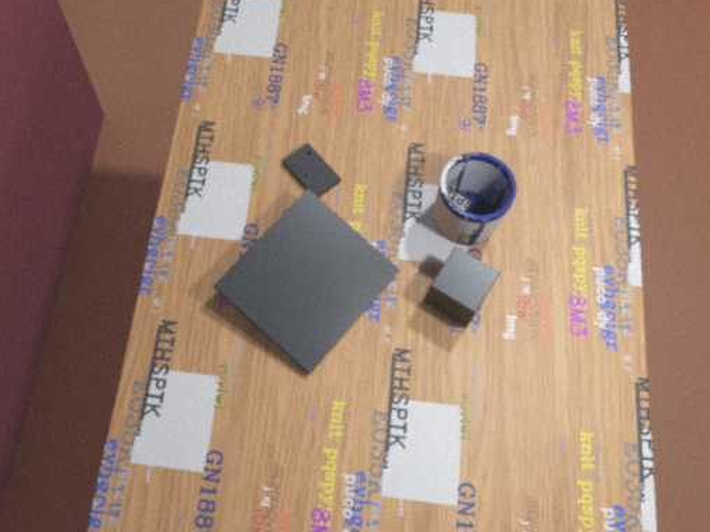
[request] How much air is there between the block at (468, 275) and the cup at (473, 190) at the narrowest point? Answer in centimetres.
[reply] approx. 2.5 centimetres
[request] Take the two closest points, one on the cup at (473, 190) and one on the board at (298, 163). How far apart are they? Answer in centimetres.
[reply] approx. 11.6 centimetres
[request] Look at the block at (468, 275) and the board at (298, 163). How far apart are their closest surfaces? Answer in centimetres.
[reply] approx. 16.3 centimetres
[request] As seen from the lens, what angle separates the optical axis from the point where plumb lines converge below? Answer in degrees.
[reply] approx. 21 degrees
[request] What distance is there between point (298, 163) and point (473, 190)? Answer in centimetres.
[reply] approx. 21.3 centimetres
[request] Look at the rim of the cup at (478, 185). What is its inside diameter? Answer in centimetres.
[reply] approx. 7.4 centimetres
